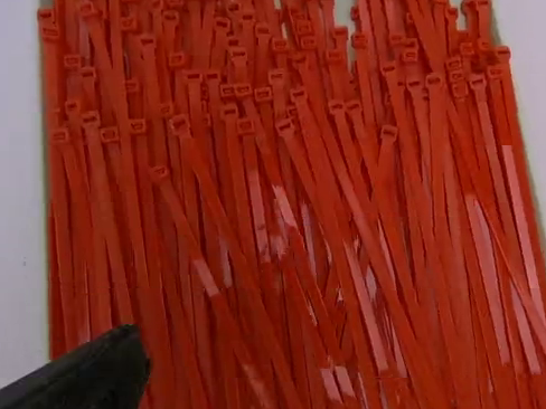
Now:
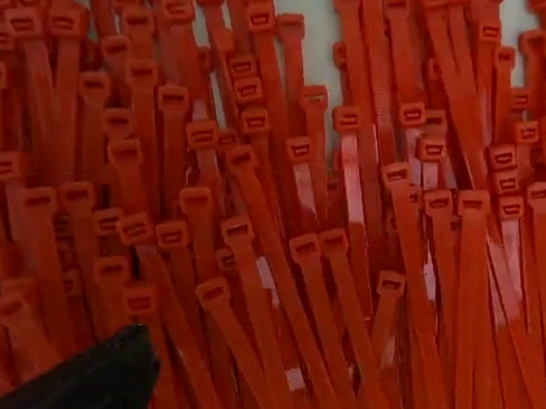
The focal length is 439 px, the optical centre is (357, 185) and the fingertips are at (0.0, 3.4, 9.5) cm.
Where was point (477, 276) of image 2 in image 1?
[441, 126]
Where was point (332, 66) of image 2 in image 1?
[350, 19]
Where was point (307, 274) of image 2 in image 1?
[338, 123]
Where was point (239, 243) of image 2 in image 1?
[300, 100]
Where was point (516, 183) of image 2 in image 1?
[462, 76]
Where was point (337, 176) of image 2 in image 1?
[354, 76]
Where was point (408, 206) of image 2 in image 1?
[397, 87]
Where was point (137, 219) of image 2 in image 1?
[245, 85]
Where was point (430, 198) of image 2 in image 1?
[409, 81]
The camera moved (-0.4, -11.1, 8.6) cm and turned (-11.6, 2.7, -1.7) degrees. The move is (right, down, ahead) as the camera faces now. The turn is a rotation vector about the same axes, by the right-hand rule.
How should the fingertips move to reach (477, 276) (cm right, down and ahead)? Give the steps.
Match in image 1: (441, 126)
Lens distortion: small
Without the rotation = (441, 126) rotated by (11.6, -2.7, 1.7) degrees = (426, 35)
Disparity in y = 35 − 276 = -241 px
Pixels from centre = 35 − 185 = -150 px
Depth = (focal length × move down − pixels from centre × move ahead) / disparity = (439 × (-11.1) − (-150) × 8.6) / (-241) = (-4872.9 − (-1290)) / (-241) = -3582.9 / (-241) = 14.9 cm
Right of the camera = (x − centre x) × depth / focal length = (477 − 357) × 14.9 / 439 = 4.1 cm
Down from the camera = (y − centre y) × depth / focal length = (276 − 185) × 14.9 / 439 = 3.1 cm
From the fingertips = (right, down, depth) − fingertips = (4.1, 3.1, 14.9) − (0.0, 3.4, 9.5) = (4.1, -0.3, 5.4) cm
If I closed now, would that point be between the fingertips? no
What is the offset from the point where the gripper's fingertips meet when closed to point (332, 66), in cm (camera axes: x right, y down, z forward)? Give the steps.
Match in image 1: (350, 19)
Lens distortion: small
Without the rotation = (350, 19) rotated by (11.6, -2.7, 1.7) degrees = (334, -94)
Disparity in y = -94 − 66 = -160 px
Pixels from centre = -94 − 185 = -279 px
Depth = (focal length × move down − pixels from centre × move ahead) / disparity = (439 × (-11.1) − (-279) × 8.6) / (-160) = (-4872.9 − (-2399.4)) / (-160) = -2473.5 / (-160) = 15.5 cm
Right of the camera = (x − centre x) × depth / focal length = (332 − 357) × 15.5 / 439 = -0.9 cm
Down from the camera = (y − centre y) × depth / focal length = (66 − 185) × 15.5 / 439 = -4.2 cm
From the fingertips = (right, down, depth) − fingertips = (-0.9, -4.2, 15.5) − (0.0, 3.4, 9.5) = (-0.9, -7.6, 6.0) cm
If I closed now, would that point be between the fingertips? no
